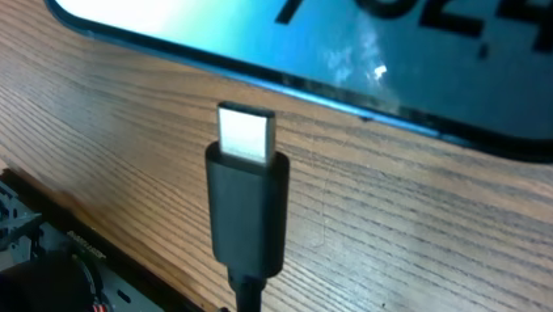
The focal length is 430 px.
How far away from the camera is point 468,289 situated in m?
0.234

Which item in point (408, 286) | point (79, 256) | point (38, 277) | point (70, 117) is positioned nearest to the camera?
point (408, 286)

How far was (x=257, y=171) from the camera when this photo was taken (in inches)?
2.94

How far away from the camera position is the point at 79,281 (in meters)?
0.331

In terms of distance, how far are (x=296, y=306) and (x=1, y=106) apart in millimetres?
347

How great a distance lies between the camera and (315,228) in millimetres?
272

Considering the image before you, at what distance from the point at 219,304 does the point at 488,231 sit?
0.200 m

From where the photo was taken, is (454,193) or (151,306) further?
(151,306)

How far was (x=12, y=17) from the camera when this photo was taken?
377mm

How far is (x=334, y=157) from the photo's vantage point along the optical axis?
0.844 feet

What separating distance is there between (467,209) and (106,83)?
0.273 metres

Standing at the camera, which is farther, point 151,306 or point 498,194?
point 151,306

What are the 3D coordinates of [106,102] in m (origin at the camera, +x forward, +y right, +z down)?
(0.340, -0.137, -0.043)

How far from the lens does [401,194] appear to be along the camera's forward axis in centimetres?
24.2

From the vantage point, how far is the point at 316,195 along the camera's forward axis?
0.268m

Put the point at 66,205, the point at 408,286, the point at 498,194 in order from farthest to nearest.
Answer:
the point at 66,205, the point at 408,286, the point at 498,194

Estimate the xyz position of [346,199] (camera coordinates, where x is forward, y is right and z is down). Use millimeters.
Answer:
(258, 42, 27)

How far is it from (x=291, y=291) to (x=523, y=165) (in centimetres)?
16.2

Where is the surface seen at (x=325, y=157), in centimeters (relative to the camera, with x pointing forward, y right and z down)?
(26.0, 3.0, 0.1)

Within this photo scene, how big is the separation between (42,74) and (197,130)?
17.5cm

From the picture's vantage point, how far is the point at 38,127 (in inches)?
15.33

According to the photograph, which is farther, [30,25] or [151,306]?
[30,25]

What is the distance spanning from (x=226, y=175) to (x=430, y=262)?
200 millimetres
